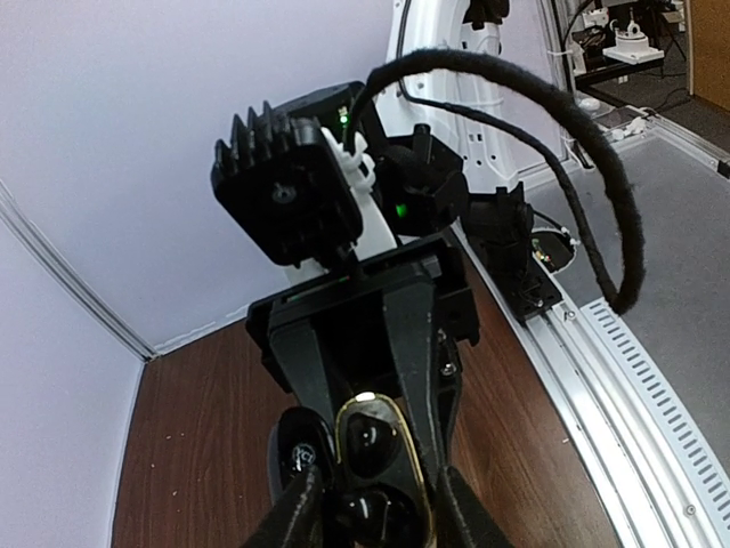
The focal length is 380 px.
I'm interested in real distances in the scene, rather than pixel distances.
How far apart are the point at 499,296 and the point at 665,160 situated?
1.488ft

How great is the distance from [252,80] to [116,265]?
0.45m

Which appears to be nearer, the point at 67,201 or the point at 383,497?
the point at 383,497

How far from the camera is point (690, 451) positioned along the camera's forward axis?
0.27 meters

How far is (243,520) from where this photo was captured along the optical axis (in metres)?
0.41

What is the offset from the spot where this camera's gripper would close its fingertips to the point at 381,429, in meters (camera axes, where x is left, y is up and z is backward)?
(-0.001, 0.011, -0.012)

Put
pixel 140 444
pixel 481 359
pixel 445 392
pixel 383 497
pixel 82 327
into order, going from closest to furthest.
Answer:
pixel 383 497 < pixel 445 392 < pixel 481 359 < pixel 140 444 < pixel 82 327

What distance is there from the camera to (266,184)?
0.10 m

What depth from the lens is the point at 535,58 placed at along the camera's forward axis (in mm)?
536

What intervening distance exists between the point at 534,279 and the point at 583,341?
11.6cm

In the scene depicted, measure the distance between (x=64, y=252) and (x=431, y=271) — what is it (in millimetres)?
794

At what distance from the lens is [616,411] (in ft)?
1.11

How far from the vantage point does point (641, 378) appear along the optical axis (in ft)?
1.14

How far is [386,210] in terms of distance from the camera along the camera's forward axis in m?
0.25

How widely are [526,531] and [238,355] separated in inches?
20.59

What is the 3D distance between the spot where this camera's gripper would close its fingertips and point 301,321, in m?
0.07

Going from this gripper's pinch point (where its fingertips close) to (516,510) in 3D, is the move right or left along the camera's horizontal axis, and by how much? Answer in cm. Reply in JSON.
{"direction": "right", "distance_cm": 13.8}

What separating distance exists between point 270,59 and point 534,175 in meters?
0.50

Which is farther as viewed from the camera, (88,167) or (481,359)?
(88,167)

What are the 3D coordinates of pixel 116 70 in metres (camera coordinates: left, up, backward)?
(0.400, 0.333, -0.438)

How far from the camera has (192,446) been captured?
0.53m

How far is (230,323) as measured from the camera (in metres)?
0.71

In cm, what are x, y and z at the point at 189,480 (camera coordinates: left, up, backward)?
(27.9, -29.2, -48.2)

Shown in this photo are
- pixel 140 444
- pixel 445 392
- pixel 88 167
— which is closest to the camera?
pixel 445 392

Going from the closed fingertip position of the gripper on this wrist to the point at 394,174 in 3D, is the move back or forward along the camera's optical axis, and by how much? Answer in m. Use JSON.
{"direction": "forward", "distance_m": 0.142}

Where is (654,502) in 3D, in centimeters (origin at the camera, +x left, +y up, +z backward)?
(-26.5, -20.6, -25.8)

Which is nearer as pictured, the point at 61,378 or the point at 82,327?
the point at 61,378
